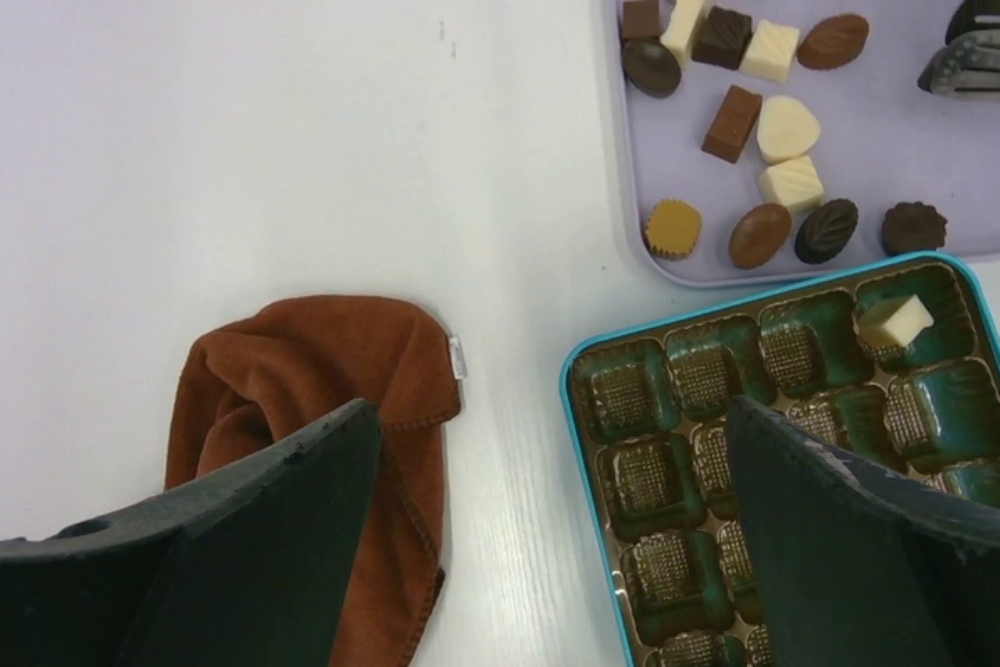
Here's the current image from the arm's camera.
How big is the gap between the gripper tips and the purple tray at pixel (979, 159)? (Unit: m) roughly 0.294 m
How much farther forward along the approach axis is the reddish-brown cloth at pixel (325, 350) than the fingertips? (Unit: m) roughly 0.123 m
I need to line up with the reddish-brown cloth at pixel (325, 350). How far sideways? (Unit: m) left: 0.125 m
